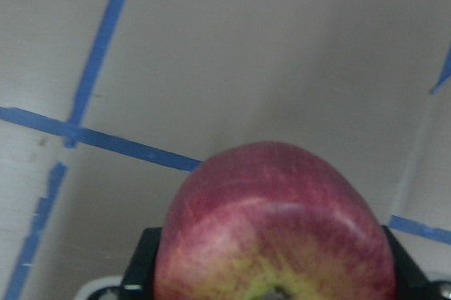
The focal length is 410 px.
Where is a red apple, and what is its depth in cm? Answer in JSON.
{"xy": [268, 228], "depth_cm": 11.9}
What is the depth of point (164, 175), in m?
0.270
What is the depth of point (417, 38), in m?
0.293
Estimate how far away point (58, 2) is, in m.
0.257
